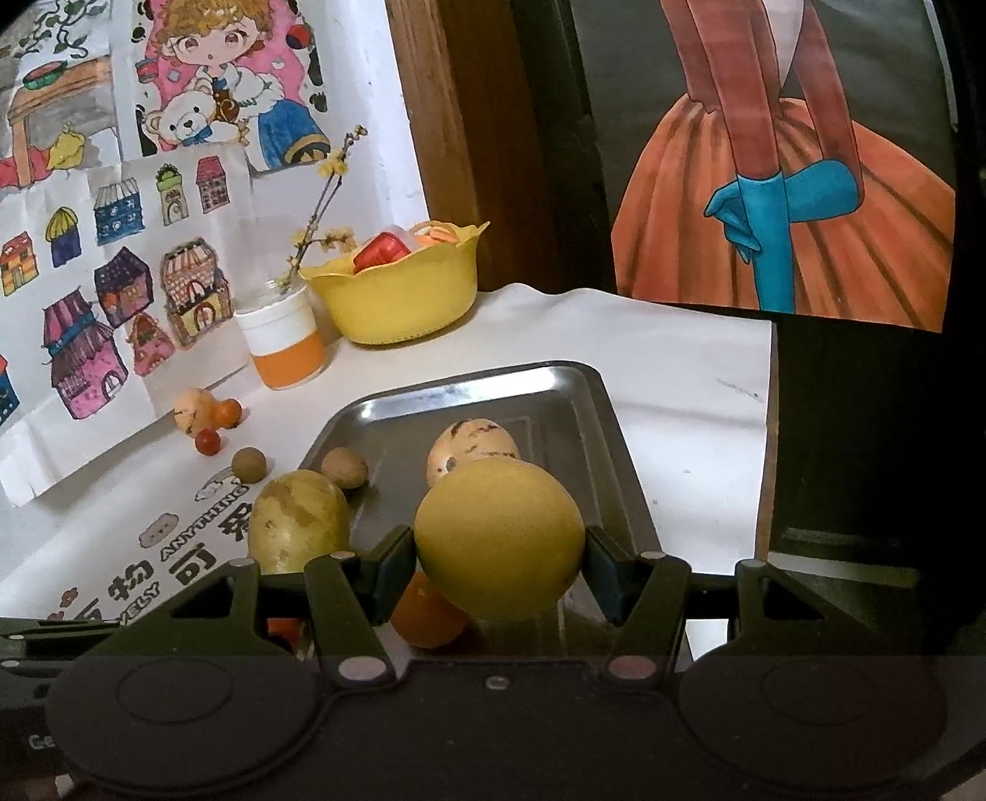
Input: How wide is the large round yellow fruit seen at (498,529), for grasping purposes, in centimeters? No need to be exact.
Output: 5 centimeters
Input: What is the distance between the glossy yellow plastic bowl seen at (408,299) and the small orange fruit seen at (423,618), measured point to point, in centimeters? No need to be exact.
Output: 35 centimeters
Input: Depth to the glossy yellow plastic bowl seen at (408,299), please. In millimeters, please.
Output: 444 millimeters
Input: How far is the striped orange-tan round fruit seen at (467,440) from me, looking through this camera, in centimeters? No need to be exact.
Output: 22 centimeters
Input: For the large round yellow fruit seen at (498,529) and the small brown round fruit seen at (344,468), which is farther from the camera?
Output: The small brown round fruit
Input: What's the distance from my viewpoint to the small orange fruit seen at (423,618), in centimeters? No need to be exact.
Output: 16 centimeters
